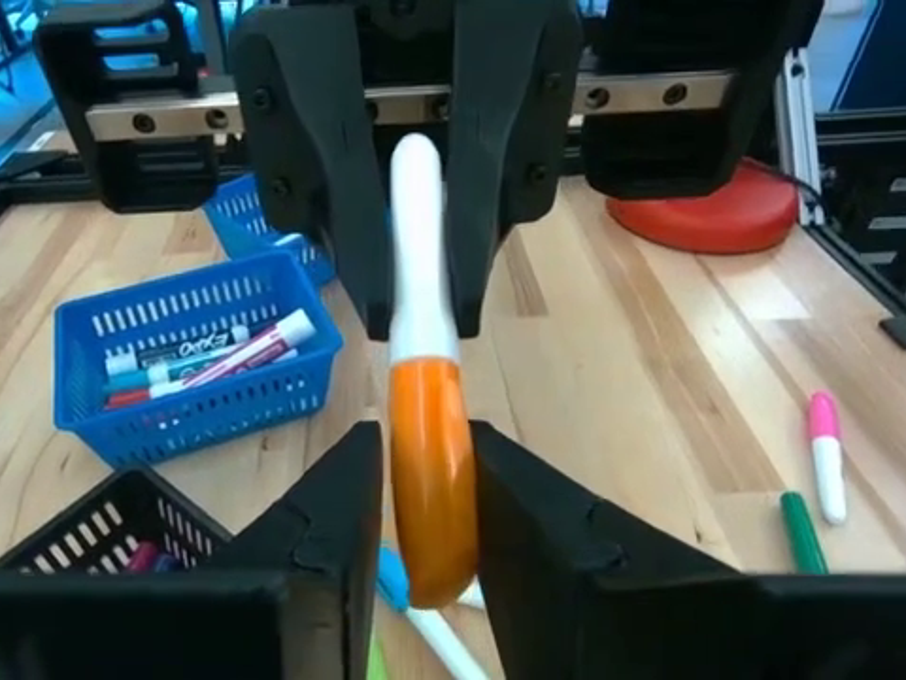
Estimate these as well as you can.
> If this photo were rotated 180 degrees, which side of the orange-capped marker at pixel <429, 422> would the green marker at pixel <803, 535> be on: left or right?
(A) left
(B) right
A
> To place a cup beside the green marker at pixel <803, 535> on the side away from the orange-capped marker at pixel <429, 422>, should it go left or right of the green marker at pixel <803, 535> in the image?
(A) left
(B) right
B
